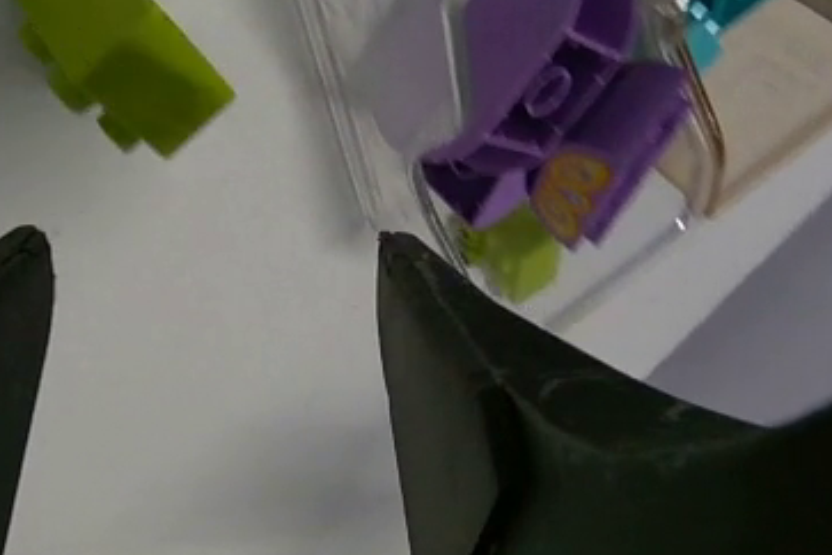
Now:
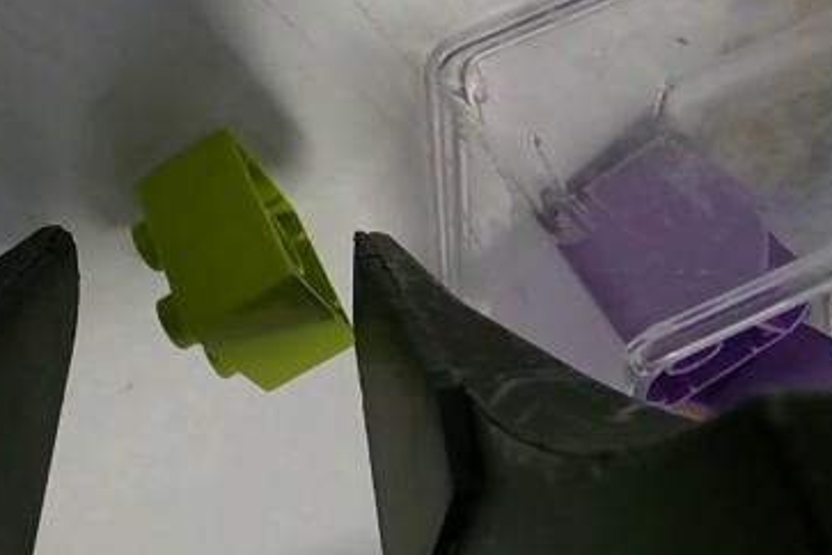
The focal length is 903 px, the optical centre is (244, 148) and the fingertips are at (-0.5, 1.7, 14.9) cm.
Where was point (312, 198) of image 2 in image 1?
out of view
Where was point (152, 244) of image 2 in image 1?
[41, 41]
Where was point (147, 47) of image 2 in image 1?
out of view
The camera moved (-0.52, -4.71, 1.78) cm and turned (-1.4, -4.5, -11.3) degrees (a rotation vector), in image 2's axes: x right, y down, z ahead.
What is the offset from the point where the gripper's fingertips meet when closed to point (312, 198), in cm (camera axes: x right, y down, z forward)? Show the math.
In image 1: out of view, so can't triangulate
Depth by eye ~ 17.7 cm
Right of the camera = (x - centre x) * depth / focal length = (312 - 244) * 17.7 / 903 = 1.3 cm
Down from the camera = (y - centre y) * depth / focal length = (198 - 148) * 17.7 / 903 = 1.0 cm
Offset = (right, down, depth) - fingertips = (1.3, 1.0, 17.7) - (-0.5, 1.7, 14.9) = (1.8, -0.7, 2.8) cm
Between the fingers? no
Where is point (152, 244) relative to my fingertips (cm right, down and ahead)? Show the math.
In image 1: (41, 41)
Lens distortion: small
Corrected for the turn = (41, 41) rotated by (1.4, 4.5, 11.3) degrees = (140, -10)
Parallax in y = -10 - 244 = -254 px
Pixels from centre = -10 - 148 = -158 px
Depth = (focal length * move down - pixels from centre * move ahead) / parallax = (903 * (-4.71) - (-158) * 1.78) / (-254) = (-4253.13 - (-281.24)) / (-254) = -3971.89 / (-254) = 15.6 cm
Right of the camera = (x - centre x) * depth / focal length = (152 - 244) * 15.6 / 903 = -1.6 cm
Down from the camera = (y - centre y) * depth / focal length = (244 - 148) * 15.6 / 903 = 1.7 cm
Offset = (right, down, depth) - fingertips = (-1.6, 1.7, 15.6) - (-0.5, 1.7, 14.9) = (-1.1, 0.0, 0.7) cm
Between the fingers? yes
